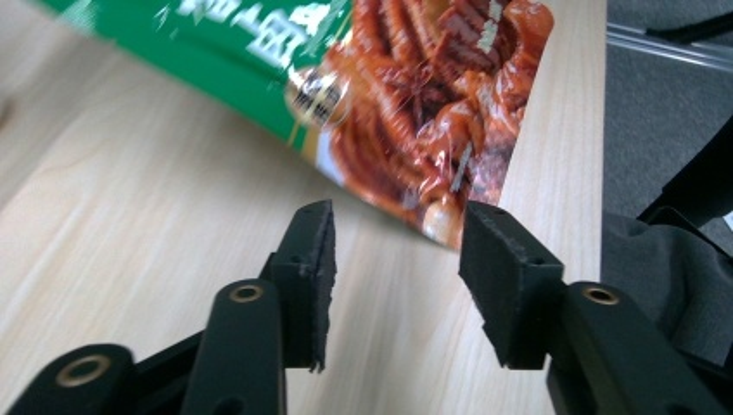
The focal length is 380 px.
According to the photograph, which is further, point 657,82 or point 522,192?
point 657,82

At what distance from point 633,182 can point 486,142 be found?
99.0 centimetres

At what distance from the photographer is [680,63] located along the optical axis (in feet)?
3.609

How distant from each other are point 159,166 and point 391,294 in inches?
4.84

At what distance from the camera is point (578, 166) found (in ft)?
0.590

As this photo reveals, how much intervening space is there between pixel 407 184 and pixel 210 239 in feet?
0.292

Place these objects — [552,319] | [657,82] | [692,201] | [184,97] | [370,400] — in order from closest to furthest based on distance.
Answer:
1. [552,319]
2. [370,400]
3. [184,97]
4. [692,201]
5. [657,82]

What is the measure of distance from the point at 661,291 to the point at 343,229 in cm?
22.1

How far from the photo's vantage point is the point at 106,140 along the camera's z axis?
181 millimetres

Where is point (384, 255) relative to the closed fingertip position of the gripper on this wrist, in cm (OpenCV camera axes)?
(-0.2, 1.3, 4.8)

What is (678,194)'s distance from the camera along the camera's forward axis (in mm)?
368

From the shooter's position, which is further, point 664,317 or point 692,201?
point 692,201

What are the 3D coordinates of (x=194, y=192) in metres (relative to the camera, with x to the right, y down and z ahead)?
(-0.079, -0.007, 0.171)

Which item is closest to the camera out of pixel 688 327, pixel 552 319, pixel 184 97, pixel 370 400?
pixel 552 319

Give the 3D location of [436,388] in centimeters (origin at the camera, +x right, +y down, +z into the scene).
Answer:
(2.6, 6.8, 14.2)

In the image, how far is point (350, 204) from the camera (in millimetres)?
171

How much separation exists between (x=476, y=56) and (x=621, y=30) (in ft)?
4.248

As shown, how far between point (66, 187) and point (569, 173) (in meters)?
0.235

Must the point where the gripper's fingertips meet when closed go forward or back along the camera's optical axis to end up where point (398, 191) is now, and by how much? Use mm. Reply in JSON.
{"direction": "forward", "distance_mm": 50}

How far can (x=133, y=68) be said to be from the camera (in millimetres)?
200

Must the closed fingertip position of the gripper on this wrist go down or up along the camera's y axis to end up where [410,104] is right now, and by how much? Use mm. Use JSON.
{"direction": "up", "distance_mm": 54}

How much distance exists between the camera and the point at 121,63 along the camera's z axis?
0.201 metres

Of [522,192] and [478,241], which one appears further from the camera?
[522,192]

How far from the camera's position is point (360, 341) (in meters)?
0.148

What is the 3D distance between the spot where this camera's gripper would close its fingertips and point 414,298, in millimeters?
52

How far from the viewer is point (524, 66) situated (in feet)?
0.647

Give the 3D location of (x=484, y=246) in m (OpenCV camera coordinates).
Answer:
(0.028, 0.009, 0.089)
